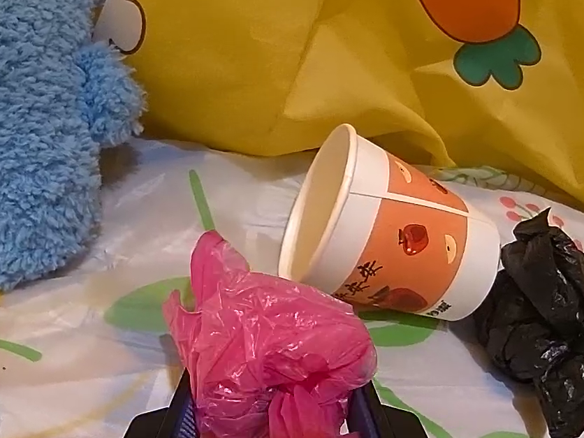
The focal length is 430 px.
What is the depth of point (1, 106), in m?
0.125
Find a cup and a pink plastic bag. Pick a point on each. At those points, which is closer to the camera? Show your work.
Cup: at (375, 233), depth ≈ 14.5 cm
Pink plastic bag: at (274, 356), depth ≈ 9.5 cm
Compare the depths: 9.5 < 14.5
Closer to the camera: pink plastic bag
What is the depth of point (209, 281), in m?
0.123
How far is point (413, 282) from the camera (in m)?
0.157
